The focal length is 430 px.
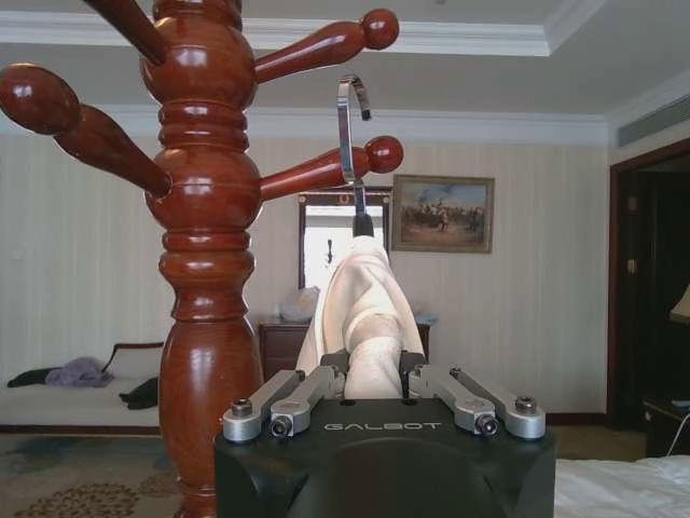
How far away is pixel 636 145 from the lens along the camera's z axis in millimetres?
3174

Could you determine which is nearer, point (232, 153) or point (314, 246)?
point (232, 153)

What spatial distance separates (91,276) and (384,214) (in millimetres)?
2400

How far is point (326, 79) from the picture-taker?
2.835 meters

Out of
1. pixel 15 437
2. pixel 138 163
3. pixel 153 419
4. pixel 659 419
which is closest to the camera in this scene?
pixel 138 163

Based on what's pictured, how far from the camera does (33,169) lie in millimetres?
3363

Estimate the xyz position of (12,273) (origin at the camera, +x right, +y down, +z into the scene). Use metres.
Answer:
(-2.677, 0.072, 3.360)

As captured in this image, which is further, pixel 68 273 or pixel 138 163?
pixel 68 273

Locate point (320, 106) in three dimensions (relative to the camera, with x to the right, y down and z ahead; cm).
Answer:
(-20.9, -124.2, 333.0)

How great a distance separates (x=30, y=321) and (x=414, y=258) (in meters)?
3.116

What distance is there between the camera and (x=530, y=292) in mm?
3479

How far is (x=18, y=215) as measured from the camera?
3362 mm

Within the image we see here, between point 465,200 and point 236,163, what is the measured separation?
10.938ft

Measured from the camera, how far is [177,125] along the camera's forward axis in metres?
0.305

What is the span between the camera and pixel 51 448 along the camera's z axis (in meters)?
2.907

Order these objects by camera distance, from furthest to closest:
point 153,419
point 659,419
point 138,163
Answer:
point 153,419, point 659,419, point 138,163

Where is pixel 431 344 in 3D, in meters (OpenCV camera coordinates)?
(0.679, 0.645, 3.418)

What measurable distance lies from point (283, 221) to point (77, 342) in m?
1.910

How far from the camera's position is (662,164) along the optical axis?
3.086 metres

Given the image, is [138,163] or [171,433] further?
[171,433]

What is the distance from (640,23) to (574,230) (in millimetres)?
1686

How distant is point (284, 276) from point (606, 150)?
9.370 ft

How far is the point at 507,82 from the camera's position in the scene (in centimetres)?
285.3
